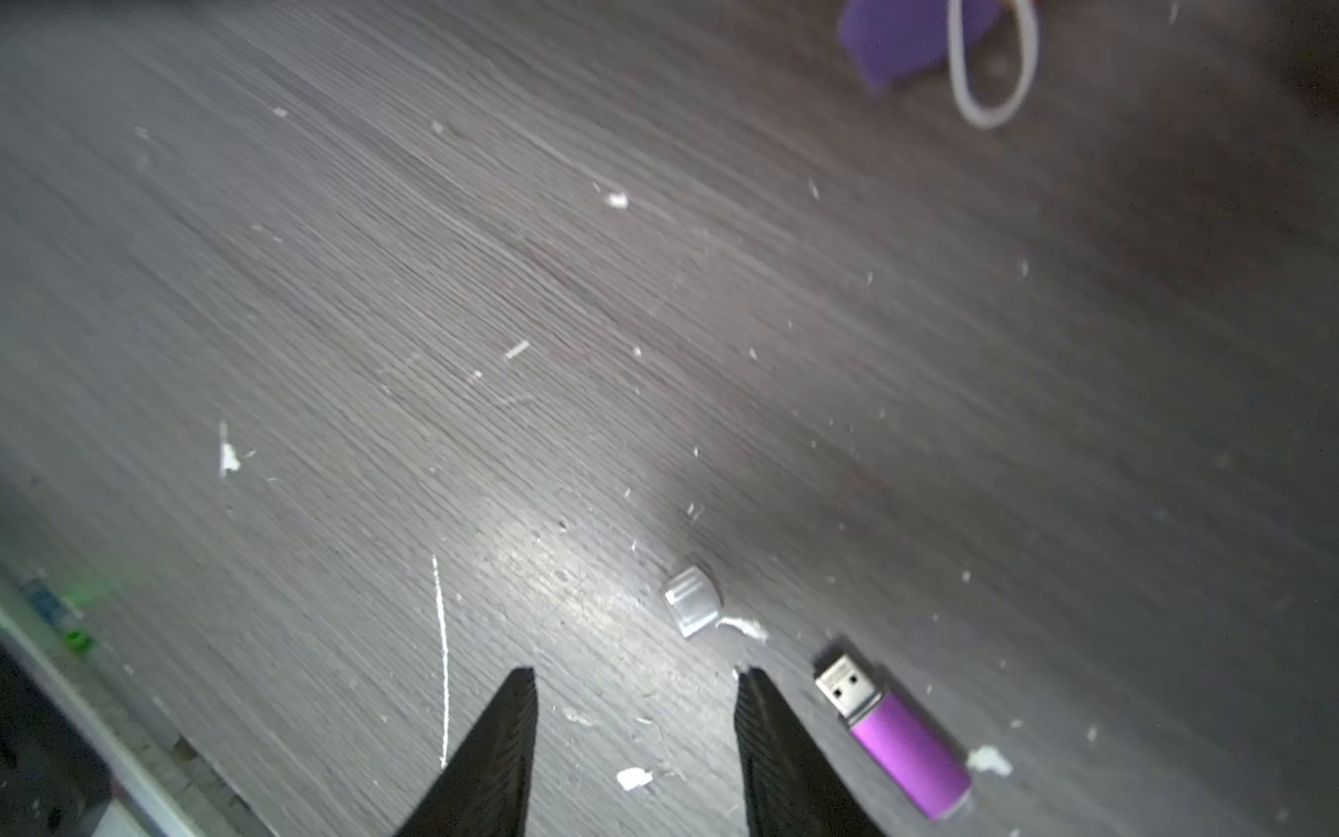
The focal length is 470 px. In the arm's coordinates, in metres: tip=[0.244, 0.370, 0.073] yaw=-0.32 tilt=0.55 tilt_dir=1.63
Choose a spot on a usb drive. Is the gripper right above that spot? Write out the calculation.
Usb drive: at (923, 765)
Going straight down, the gripper lands at: (686, 602)
Gap right in the picture ≈ 0.066 m
Gap up in the picture ≈ -0.035 m
Picture right, in the arm's axes = (cos(yaw), sin(yaw)) = (cos(-0.32), sin(-0.32)) = (0.949, -0.315)
Picture up, in the arm's axes = (-sin(yaw), cos(yaw)) = (0.315, 0.949)
Move = gap right × picture right + gap up × picture up = 0.066 × (0.949, -0.315) + (-0.035) × (0.315, 0.949) = (0.052, -0.054) m
New position = tip + move = (0.244, 0.370) + (0.052, -0.054) = (0.296, 0.316) m
Length of the move = √(0.052² + (-0.054)²) = 0.075 m
Lined up (within 0.02 m)? 0.075 ≥ 0.02, so no
